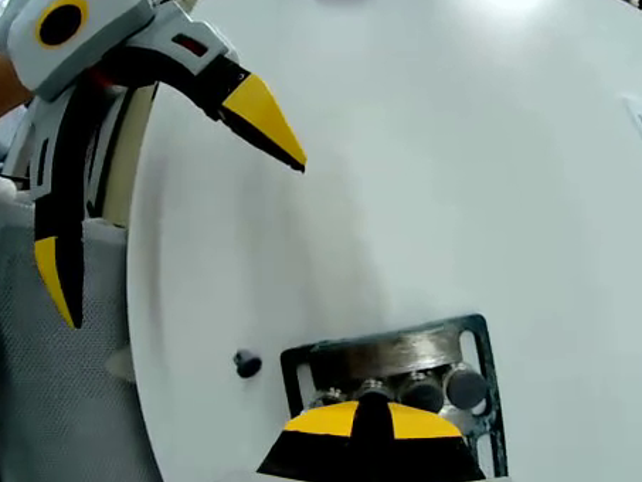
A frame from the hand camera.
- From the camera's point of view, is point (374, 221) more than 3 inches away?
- yep
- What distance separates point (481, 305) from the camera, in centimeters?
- approximately 17.6 centimeters
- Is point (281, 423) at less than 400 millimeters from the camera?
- yep
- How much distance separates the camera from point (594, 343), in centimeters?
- approximately 14.6 centimeters
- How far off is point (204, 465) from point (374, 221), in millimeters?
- approximately 235 millimeters
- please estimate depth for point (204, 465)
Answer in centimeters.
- approximately 17.8 centimeters
